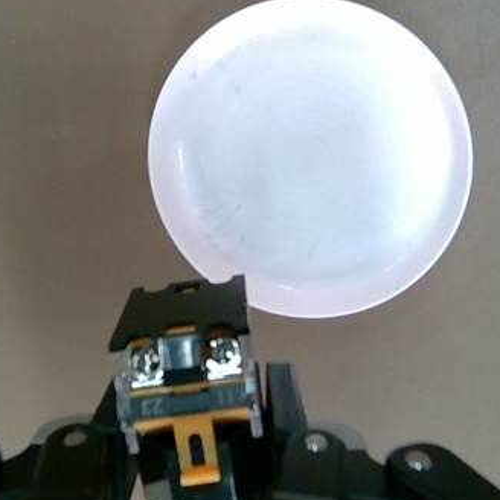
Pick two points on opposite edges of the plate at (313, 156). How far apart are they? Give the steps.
Physical size ≈ 18.5 cm
Edges: (171, 72), (451, 239)
Size in pixels = √((451 - 171)² + (239 - 72)²) = 326 px
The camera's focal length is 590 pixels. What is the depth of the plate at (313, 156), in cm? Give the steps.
Distance from the camera = focal length · physical size / size in pixels = 590 · 18.5 / 326 = 33.5 cm
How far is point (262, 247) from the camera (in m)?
0.364
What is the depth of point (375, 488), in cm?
10.9
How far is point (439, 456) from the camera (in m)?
0.110
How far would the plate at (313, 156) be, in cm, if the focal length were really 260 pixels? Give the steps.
Distance from the camera = focal length · physical size / size in pixels = 260 · 18.5 / 326 = 14.8 cm
